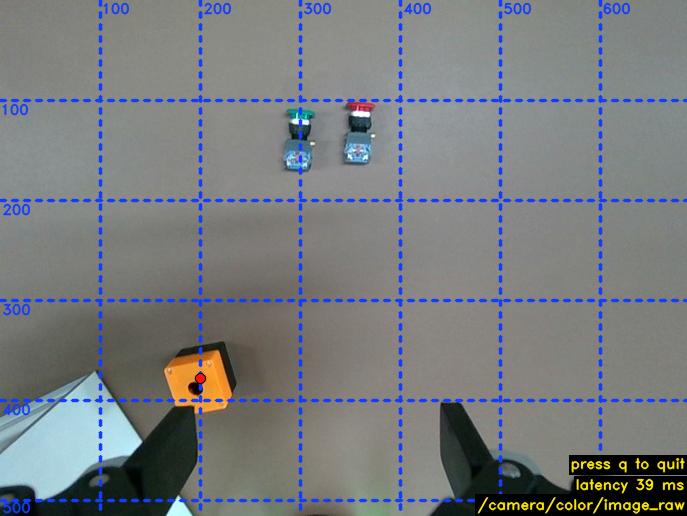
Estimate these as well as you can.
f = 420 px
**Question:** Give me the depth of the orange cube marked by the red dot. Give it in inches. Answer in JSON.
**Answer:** {"answer_in": 23.1}

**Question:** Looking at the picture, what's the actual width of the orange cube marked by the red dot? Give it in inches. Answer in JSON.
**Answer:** {"answer_in": 3.6}

